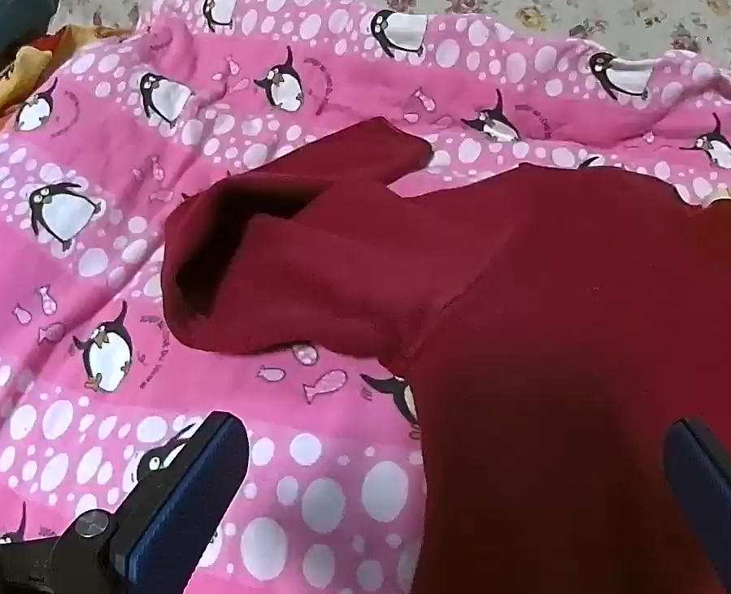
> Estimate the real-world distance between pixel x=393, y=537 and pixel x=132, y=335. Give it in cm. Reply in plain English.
A string stretched from pixel x=393, y=537 to pixel x=132, y=335 would measure 19.2 centimeters.
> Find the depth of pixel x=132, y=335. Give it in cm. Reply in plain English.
Pixel x=132, y=335 has a depth from the camera of 27.6 centimeters.
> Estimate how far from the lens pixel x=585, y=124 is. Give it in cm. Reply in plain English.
The photo places pixel x=585, y=124 at a depth of 35.8 centimeters.
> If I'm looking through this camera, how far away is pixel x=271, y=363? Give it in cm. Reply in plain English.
Pixel x=271, y=363 appears at a camera distance of 23.8 centimeters.
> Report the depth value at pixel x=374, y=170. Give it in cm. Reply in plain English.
The distance from the camera to pixel x=374, y=170 is 34.3 centimeters.
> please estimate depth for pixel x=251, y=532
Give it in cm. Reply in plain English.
The distance from the camera to pixel x=251, y=532 is 17.7 centimeters.
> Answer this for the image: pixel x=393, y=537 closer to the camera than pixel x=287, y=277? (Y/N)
Y
